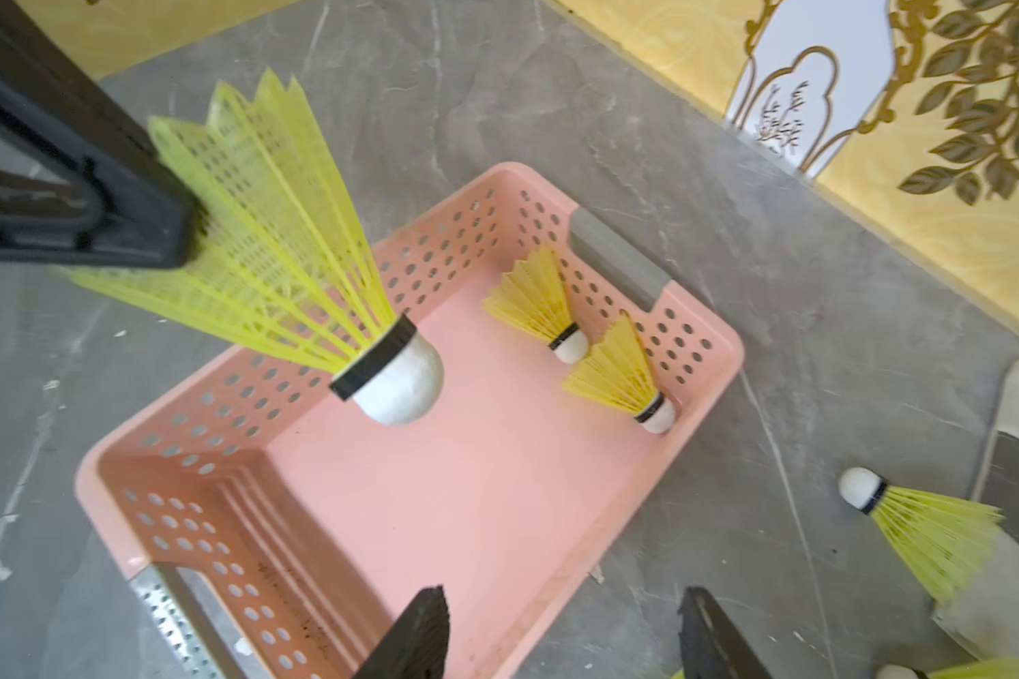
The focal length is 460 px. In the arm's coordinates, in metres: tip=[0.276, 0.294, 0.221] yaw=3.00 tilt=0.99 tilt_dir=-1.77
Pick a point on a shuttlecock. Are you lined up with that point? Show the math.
Shuttlecock: pixel (610, 378)
Spot straight below the gripper: (531, 626)
Error right in the picture ≈ 0.053 m
Error up in the picture ≈ 0.143 m
Picture right, in the arm's axes = (cos(yaw), sin(yaw)) = (cos(3.00), sin(3.00)) = (-0.990, 0.141)
Picture up, in the arm's axes = (-sin(yaw), cos(yaw)) = (-0.141, -0.990)
Move = error right * picture right + error up * picture up = 0.053 * (-0.990, 0.141) + 0.143 * (-0.141, -0.990) = (-0.073, -0.134) m
Goal = tip + move = (0.276, 0.294) + (-0.073, -0.134) = (0.203, 0.160) m
Distance to move = sqrt((-0.073)^2 + (-0.134)^2) = 0.153 m
Lined up (within 0.02 m)? 0.153 >= 0.02, so no
